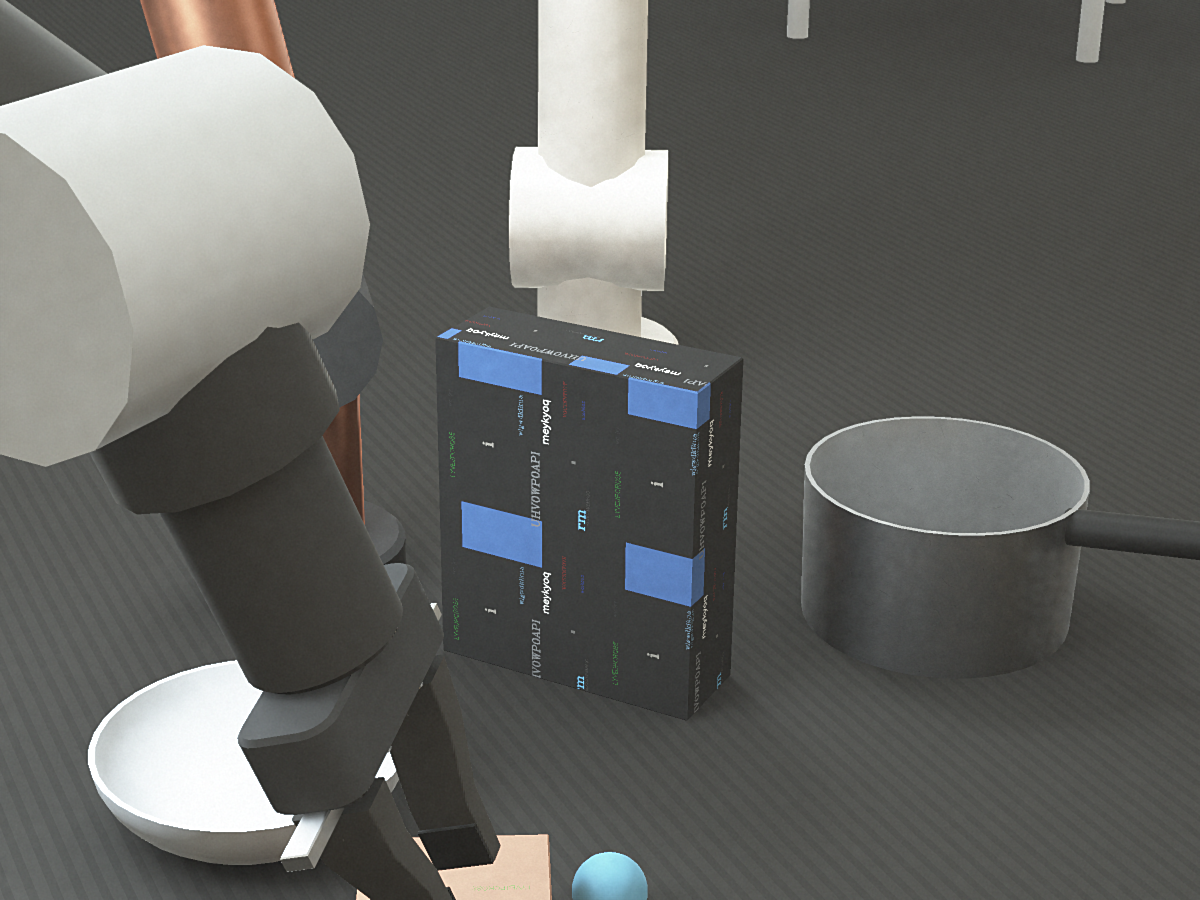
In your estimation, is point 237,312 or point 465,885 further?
point 465,885

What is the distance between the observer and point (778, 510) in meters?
1.392

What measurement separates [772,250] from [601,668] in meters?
0.817

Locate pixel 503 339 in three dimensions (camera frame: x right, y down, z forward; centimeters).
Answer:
(-5.4, -6.1, 112.8)

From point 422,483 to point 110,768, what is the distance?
429mm

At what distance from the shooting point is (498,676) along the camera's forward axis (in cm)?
118.7

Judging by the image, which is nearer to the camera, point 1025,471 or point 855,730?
point 855,730

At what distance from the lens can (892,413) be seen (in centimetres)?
154.8

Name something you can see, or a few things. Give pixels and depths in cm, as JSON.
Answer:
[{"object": "pot", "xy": [947, 577], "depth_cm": 116.0}]

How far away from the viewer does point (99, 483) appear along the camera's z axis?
1421 mm

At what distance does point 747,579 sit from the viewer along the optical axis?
1.300 meters

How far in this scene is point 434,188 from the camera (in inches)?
81.35

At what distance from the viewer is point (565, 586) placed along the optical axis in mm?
1150

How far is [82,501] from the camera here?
54.92 inches

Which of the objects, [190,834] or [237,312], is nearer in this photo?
[237,312]

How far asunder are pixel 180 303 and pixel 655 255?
97.2cm

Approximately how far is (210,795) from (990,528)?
21.13 inches

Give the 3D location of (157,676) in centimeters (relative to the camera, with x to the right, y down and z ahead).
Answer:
(-25.8, 13.2, 118.3)
